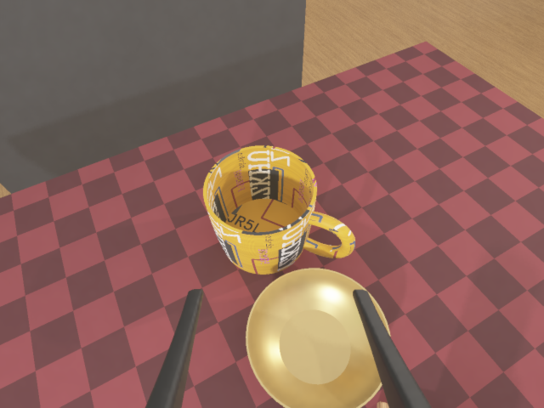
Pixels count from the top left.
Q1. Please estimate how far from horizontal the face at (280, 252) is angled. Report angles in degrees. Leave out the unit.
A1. 87

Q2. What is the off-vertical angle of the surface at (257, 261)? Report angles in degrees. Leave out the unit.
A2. 4

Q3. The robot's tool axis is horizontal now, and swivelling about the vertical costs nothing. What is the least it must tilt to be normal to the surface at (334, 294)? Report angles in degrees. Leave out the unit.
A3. 46

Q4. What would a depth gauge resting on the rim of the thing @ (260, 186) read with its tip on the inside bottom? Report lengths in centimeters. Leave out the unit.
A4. 6

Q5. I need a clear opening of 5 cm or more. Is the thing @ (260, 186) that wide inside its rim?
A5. yes

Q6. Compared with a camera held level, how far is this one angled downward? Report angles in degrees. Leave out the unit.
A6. 54

